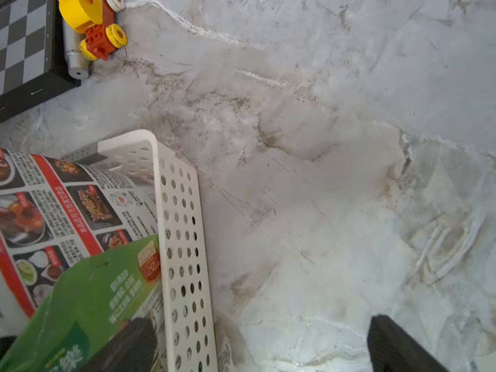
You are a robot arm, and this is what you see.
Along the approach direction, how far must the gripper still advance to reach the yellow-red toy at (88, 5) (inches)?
Close to 13.4 in.
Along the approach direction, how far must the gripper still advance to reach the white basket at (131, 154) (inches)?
Close to 6.6 in.
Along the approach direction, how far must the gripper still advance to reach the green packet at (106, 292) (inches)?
Close to 1.5 in.
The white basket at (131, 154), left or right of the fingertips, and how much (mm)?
It comes to 126 mm to the left.
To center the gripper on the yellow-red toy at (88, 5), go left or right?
Looks like left.
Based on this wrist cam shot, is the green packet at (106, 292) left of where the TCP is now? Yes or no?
Yes.
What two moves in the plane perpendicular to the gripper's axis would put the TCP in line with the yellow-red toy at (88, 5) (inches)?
Move 9.3 in to the left and 5.3 in up.
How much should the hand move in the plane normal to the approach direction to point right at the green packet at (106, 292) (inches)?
Aligning the claw with the green packet at (106, 292) in the gripper's own frame takes 3.4 in to the left and 1.0 in down.
